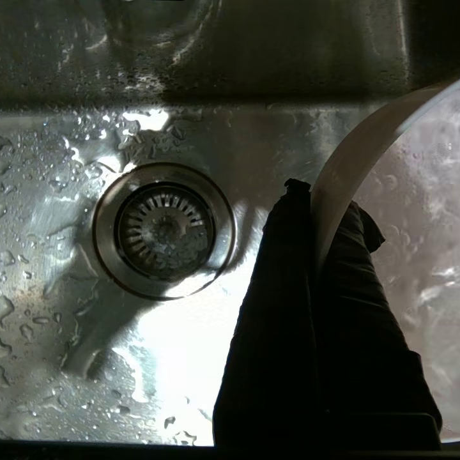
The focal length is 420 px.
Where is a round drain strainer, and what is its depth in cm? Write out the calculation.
Pixel: (164, 227)
Opposite edges: (93, 231), (234, 231)
Apparent span = 234 − 93 = 141 px
True span ≈ 11.3 cm
Depth = focal length × true span ÷ apparent span = 420 × 11.3 ÷ 141 = 33.7 cm
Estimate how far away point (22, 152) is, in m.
0.31
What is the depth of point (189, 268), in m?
0.35
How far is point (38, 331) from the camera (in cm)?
33.1
